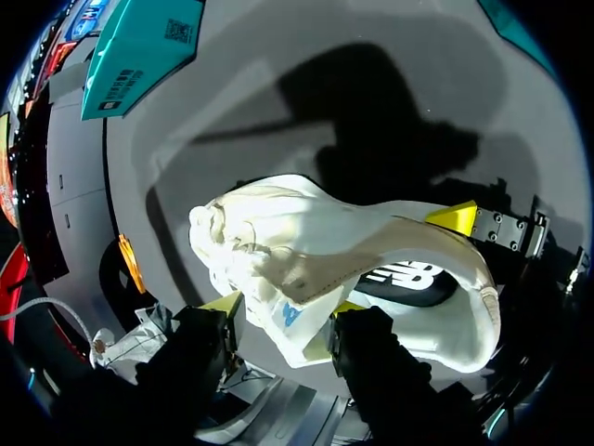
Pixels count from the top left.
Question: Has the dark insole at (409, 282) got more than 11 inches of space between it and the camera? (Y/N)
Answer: N.

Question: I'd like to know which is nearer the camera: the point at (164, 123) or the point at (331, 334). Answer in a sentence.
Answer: The point at (331, 334) is nearer.

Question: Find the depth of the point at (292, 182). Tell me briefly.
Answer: 7.1 inches, roughly.

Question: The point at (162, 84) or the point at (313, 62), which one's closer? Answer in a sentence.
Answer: The point at (313, 62) is closest.

